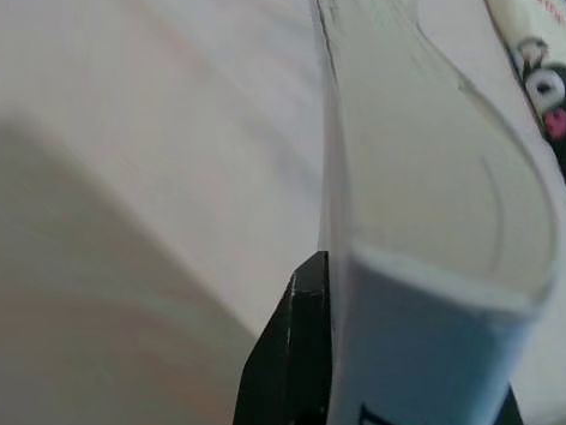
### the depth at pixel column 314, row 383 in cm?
That's 6.8 centimetres.

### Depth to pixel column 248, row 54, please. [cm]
It's roughly 35.9 centimetres from the lens.

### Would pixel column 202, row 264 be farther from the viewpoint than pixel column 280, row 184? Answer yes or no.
No

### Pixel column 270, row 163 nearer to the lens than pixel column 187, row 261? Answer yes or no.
No

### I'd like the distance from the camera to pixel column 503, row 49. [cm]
About 71.3 centimetres.

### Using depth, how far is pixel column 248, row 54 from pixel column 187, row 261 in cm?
Estimated: 17.7 centimetres.

